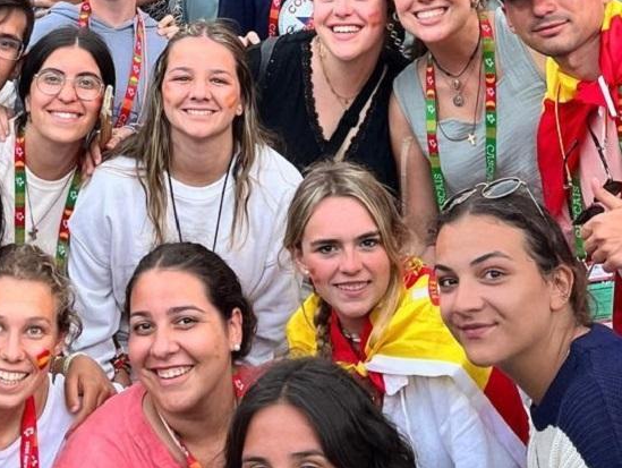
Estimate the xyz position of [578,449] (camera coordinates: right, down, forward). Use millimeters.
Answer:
(575, 464, 2964)

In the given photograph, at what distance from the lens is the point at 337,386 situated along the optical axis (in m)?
3.17

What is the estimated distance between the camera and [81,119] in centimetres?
452

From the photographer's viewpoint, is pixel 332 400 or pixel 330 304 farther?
pixel 330 304

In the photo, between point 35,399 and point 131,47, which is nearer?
point 35,399

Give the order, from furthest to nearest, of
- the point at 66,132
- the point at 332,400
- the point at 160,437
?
the point at 66,132, the point at 160,437, the point at 332,400

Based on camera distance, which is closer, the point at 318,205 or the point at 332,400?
the point at 332,400

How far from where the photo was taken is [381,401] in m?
3.84

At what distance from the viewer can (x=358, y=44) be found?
464 centimetres

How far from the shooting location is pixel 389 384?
382 cm

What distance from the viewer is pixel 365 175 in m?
4.07

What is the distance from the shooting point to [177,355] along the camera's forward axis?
12.3 feet

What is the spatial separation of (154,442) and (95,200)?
104cm

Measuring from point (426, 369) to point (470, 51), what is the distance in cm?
136

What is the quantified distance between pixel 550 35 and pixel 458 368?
1.04 m

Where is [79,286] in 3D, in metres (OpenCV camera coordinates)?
(-0.79, 0.18, 4.47)

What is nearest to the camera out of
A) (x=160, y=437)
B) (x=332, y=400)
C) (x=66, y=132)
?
(x=332, y=400)

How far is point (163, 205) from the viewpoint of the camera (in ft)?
14.7

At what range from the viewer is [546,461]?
3.12 meters

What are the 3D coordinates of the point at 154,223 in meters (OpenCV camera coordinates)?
(-0.53, -0.03, 4.48)

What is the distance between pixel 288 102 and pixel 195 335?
142 centimetres

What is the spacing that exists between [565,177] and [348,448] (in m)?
1.50

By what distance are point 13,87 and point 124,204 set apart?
0.87 metres
